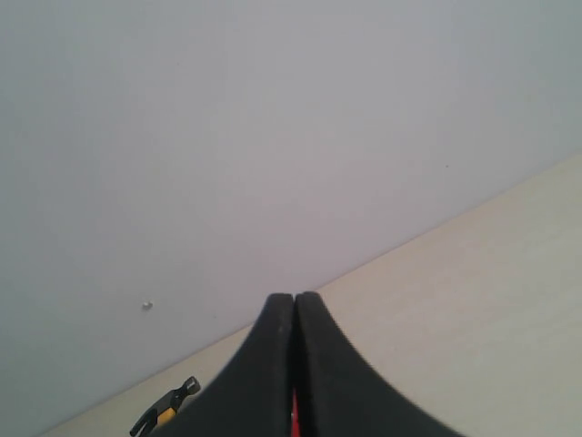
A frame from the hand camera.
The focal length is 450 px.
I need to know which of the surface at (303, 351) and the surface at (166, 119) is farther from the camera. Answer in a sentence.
The surface at (166, 119) is farther.
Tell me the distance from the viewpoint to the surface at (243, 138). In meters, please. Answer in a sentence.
I'd say 0.65m.
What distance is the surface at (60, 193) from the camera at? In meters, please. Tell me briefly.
0.69m or so.
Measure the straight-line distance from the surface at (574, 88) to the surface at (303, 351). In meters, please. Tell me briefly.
0.67m
